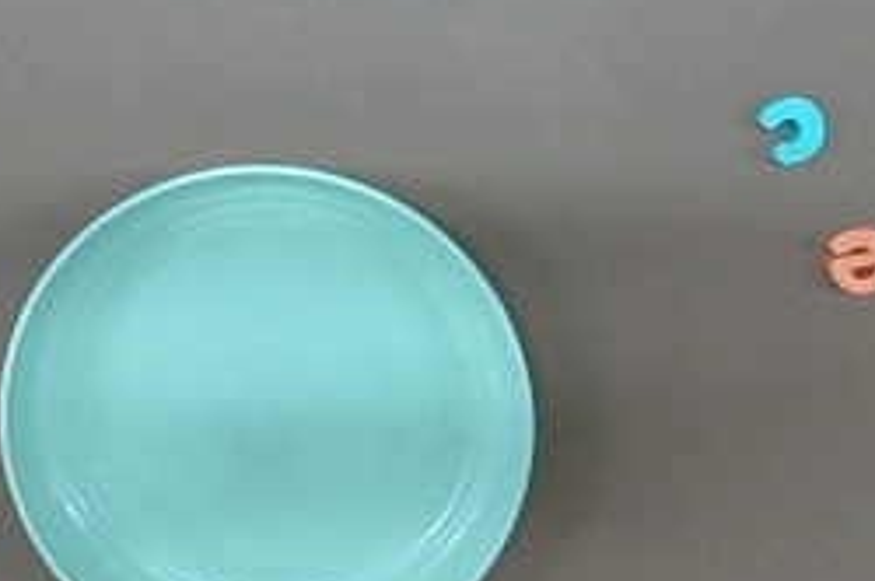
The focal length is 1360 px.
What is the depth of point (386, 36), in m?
0.503
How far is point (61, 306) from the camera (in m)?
0.503
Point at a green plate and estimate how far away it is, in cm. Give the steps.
Pixel: (264, 376)
Endpoints: (1, 423), (533, 423)
Span in pixels = 533 - 1 = 532 px
Physical span ≈ 19.7 cm
Depth = focal length · physical span / span in pixels = 1360 · 19.7 / 532 = 50.4 cm
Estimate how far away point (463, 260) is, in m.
0.491
